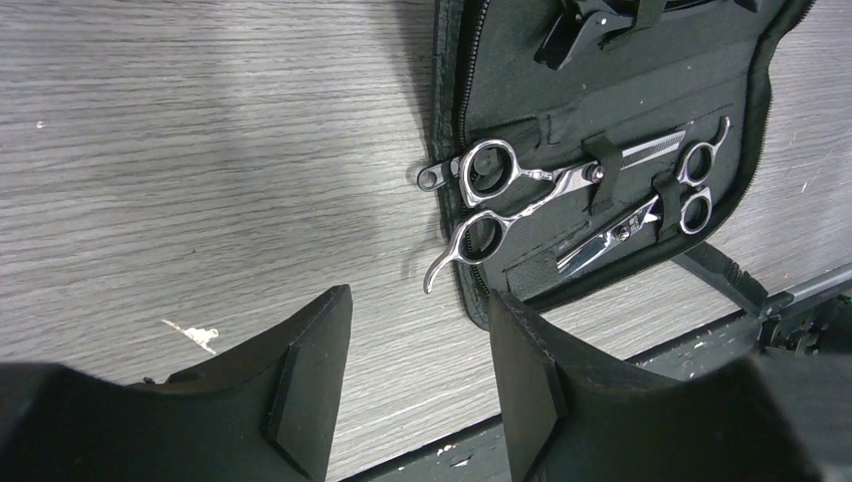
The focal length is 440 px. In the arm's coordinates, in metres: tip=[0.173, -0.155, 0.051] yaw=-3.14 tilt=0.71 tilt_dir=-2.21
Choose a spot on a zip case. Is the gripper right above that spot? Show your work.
Zip case: pixel (608, 92)
Spot straight below the gripper: (372, 257)
Offset right in the picture ≈ 0.117 m
Offset up in the picture ≈ 0.067 m
Picture right, in the arm's axes = (cos(yaw), sin(yaw)) = (cos(-3.14), sin(-3.14)) = (-1.000, -0.002)
Picture up, in the arm's axes = (-sin(yaw), cos(yaw)) = (0.002, -1.000)
Move = offset right × picture right + offset up × picture up = 0.117 × (-1.000, -0.002) + 0.067 × (0.002, -1.000) = (-0.117, -0.067) m
Goal = tip + move = (0.173, -0.155) + (-0.117, -0.067) = (0.056, -0.222) m
Distance to move = √((-0.117)² + (-0.067)²) = 0.135 m
Lined up (within 0.02 m)? 0.135 ≥ 0.02, so no
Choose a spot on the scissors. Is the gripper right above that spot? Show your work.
Scissors: pixel (625, 226)
Spot straight below the gripper: (372, 257)
Offset right in the picture ≈ 0.140 m
Offset up in the picture ≈ -0.001 m
Picture right, in the arm's axes = (cos(yaw), sin(yaw)) = (cos(-3.14), sin(-3.14)) = (-1.000, -0.002)
Picture up, in the arm's axes = (-sin(yaw), cos(yaw)) = (0.002, -1.000)
Move = offset right × picture right + offset up × picture up = 0.140 × (-1.000, -0.002) + (-0.001) × (0.002, -1.000) = (-0.140, 0.001) m
Goal = tip + move = (0.173, -0.155) + (-0.140, 0.001) = (0.033, -0.154) m
Distance to move = √((-0.140)² + 0.001²) = 0.140 m
Lined up (within 0.02 m)? 0.140 ≥ 0.02, so no
